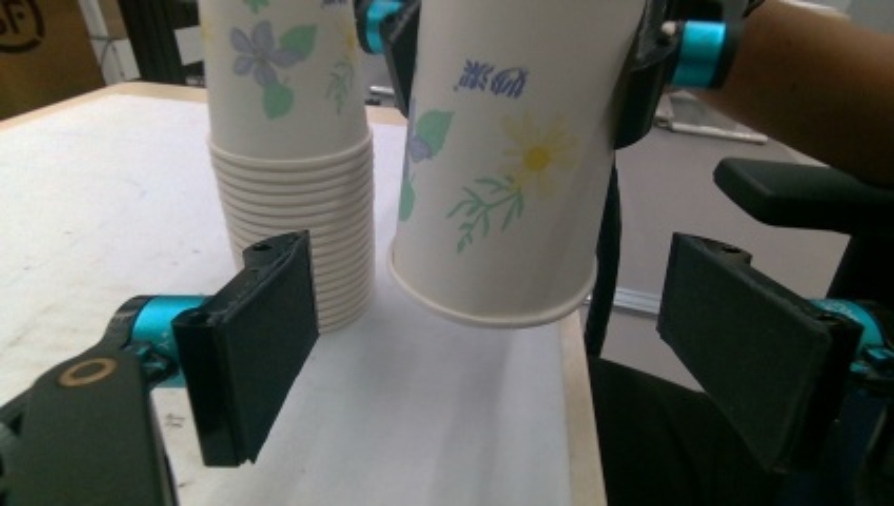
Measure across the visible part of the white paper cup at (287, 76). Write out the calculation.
Actual size: about 5.8 cm
Edge pixels: (208, 83), (359, 70)
Apparent size = sqrt((359 - 208)^2 + (83 - 70)^2) = 152 px
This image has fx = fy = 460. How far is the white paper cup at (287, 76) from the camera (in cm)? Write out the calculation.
Distance = focal length * actual size / apparent size = 460 * 5.8 / 152 = 17.6 cm
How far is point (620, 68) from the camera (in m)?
0.10
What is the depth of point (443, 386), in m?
0.21
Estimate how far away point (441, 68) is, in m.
0.10
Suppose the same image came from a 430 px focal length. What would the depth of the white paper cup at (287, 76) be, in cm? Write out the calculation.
Distance = focal length * actual size / apparent size = 430 * 5.8 / 152 = 16.4 cm
